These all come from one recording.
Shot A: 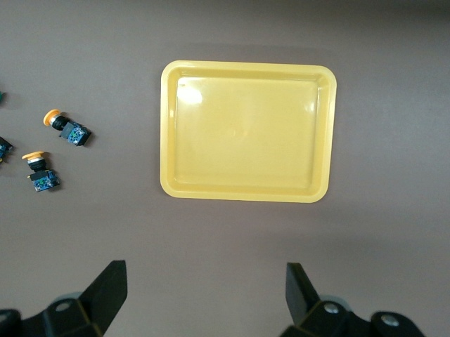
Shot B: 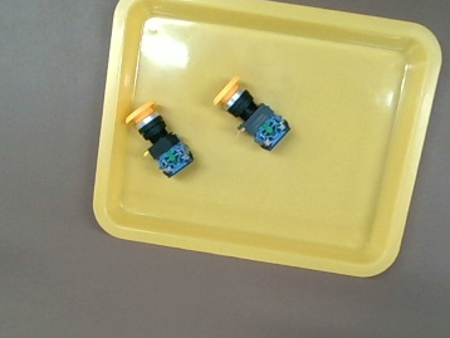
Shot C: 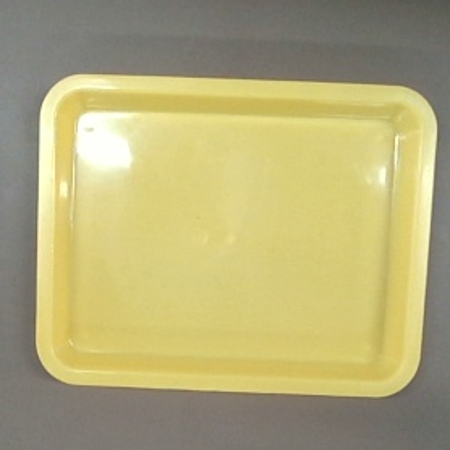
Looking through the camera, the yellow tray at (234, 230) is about 22.2 inches away.
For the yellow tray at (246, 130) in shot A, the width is 13.5 inches.
